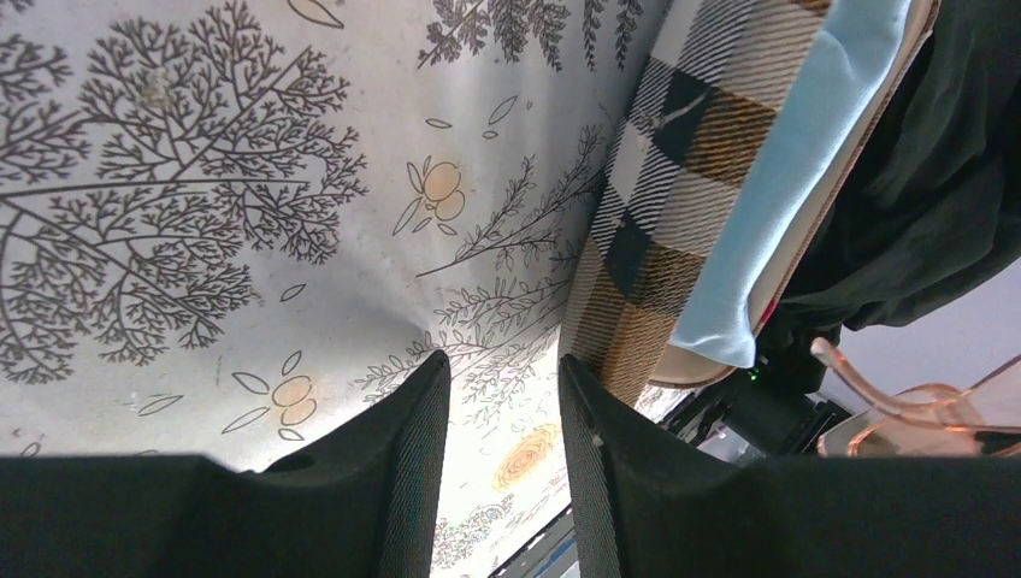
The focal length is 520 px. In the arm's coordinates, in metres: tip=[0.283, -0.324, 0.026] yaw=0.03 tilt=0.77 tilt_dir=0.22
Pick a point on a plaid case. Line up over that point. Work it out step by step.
Plaid case: at (725, 60)
Going straight down, the gripper lands at: (468, 329)
Offset right in the image ≈ 0.039 m
Offset up in the image ≈ 0.080 m
Image right, in the arm's axes = (cos(yaw), sin(yaw)) = (cos(0.03), sin(0.03)) = (1.000, 0.030)
Image up, in the arm's axes = (-sin(yaw), cos(yaw)) = (-0.030, 1.000)
Move = offset right · image right + offset up · image up = 0.039 · (1.000, 0.030) + 0.080 · (-0.030, 1.000) = (0.037, 0.081) m
Target = tip + move = (0.283, -0.324) + (0.037, 0.081) = (0.320, -0.243) m
Length of the move = √(0.037² + 0.081²) = 0.089 m
Lined up before moving (within 0.02 m)? 0.089 ≥ 0.02, so no
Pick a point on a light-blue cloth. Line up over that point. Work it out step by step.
Light-blue cloth: at (853, 53)
Going straight down, the gripper lands at: (468, 329)
Offset right in the image ≈ 0.087 m
Offset up in the image ≈ 0.073 m
Image right, in the arm's axes = (cos(yaw), sin(yaw)) = (cos(0.03), sin(0.03)) = (1.000, 0.030)
Image up, in the arm's axes = (-sin(yaw), cos(yaw)) = (-0.030, 1.000)
Move = offset right · image right + offset up · image up = 0.087 · (1.000, 0.030) + 0.073 · (-0.030, 1.000) = (0.085, 0.076) m
Target = tip + move = (0.283, -0.324) + (0.085, 0.076) = (0.368, -0.248) m
Length of the move = √(0.085² + 0.076²) = 0.114 m
Lined up before moving (within 0.02 m)? 0.114 ≥ 0.02, so no
